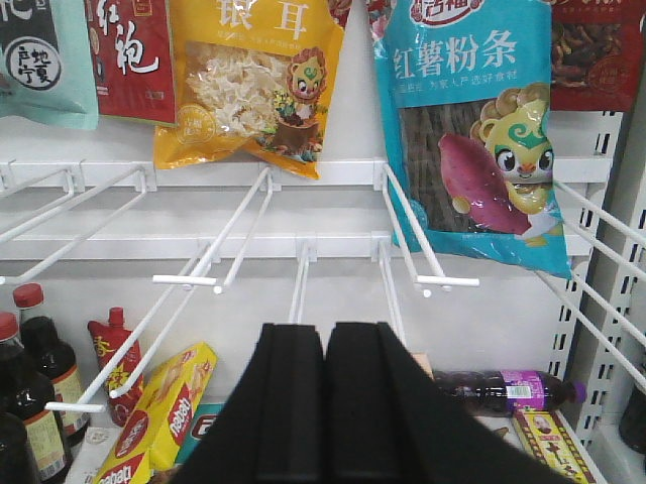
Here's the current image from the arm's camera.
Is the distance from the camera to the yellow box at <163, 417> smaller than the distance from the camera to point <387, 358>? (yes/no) No.
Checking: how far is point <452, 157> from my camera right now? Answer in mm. About 500mm.
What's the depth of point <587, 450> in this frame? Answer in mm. The camera is 797mm from point <587, 450>.
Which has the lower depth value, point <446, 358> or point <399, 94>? I'd say point <399, 94>.
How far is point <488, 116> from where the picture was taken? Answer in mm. It's 472mm away.
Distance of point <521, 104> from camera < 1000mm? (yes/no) Yes.
